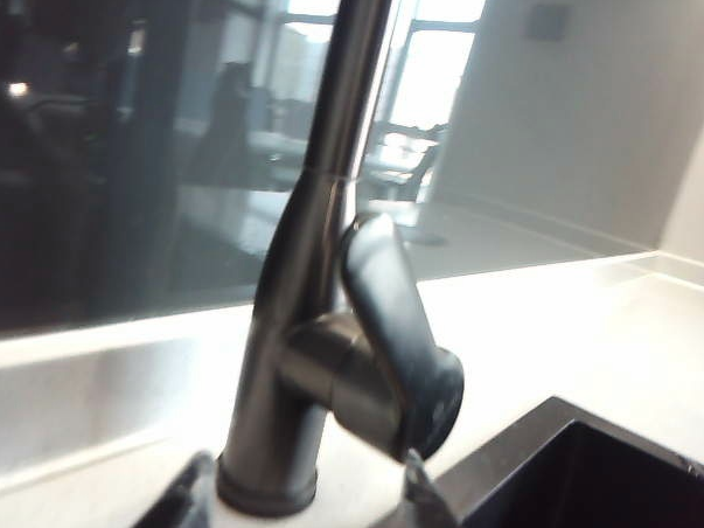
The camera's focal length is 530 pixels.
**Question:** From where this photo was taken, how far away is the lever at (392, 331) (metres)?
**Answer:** around 0.149 m

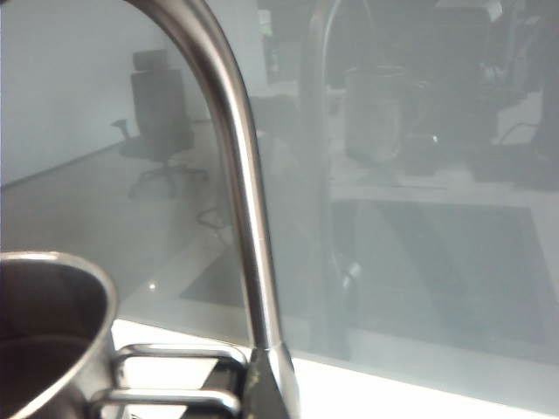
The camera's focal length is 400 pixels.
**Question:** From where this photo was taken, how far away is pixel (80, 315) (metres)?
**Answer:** around 0.112 m

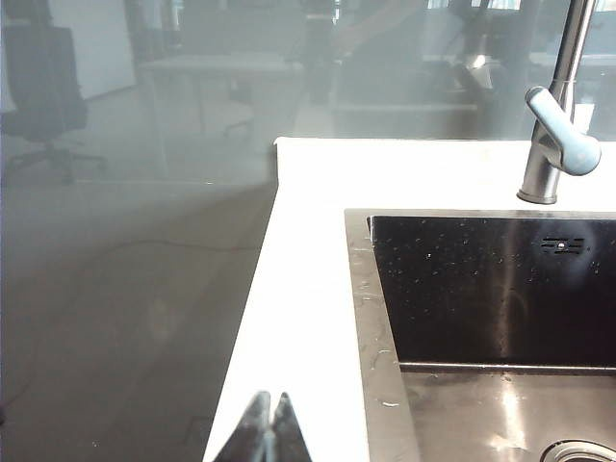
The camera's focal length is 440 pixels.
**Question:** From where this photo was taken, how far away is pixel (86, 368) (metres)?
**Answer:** around 0.768 m

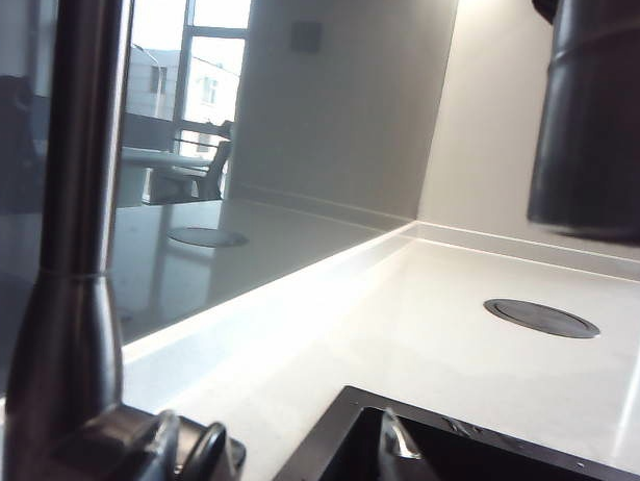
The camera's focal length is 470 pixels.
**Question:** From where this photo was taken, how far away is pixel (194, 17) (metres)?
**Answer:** around 0.338 m

